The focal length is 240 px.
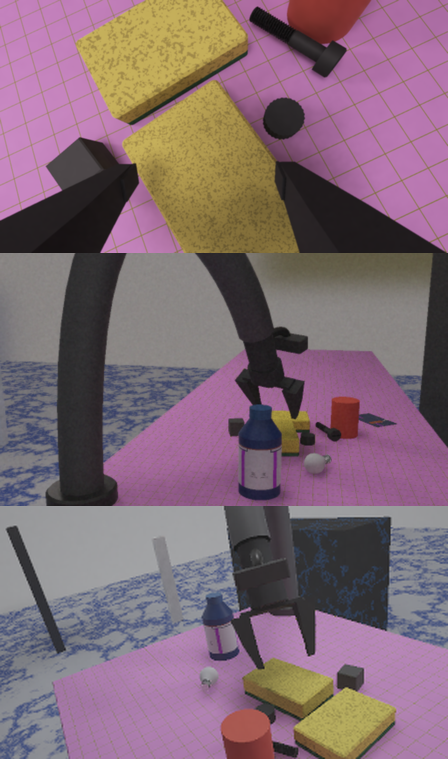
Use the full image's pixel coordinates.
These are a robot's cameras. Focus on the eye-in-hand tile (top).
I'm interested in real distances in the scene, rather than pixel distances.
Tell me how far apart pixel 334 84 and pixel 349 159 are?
5.4cm

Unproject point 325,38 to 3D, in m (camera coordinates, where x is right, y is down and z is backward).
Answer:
(0.073, -0.064, -0.173)

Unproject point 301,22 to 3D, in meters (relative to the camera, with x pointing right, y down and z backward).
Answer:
(0.054, -0.073, -0.169)

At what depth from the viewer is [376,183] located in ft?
0.517

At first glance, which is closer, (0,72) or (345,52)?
(345,52)

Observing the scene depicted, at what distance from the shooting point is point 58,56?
0.199 m

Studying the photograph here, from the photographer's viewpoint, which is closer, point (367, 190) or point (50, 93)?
point (367, 190)

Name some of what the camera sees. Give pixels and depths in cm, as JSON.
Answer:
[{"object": "cap", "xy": [283, 118], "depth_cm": 15.6}, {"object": "block", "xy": [80, 162], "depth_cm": 15.0}, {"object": "bolt", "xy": [300, 41], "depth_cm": 16.5}, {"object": "sponge", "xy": [212, 177], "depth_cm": 13.7}]

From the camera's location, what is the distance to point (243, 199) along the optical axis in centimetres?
13.4

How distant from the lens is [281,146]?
0.168 meters

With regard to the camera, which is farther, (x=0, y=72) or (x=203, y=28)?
(x=0, y=72)

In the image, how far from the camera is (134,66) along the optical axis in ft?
0.534

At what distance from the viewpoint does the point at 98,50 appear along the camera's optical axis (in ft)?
0.550

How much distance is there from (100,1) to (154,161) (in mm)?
157

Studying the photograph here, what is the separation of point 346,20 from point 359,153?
0.287 ft

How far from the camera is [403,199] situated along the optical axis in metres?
0.154

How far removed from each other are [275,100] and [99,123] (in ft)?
0.434

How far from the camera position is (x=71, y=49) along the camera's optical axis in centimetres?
19.9
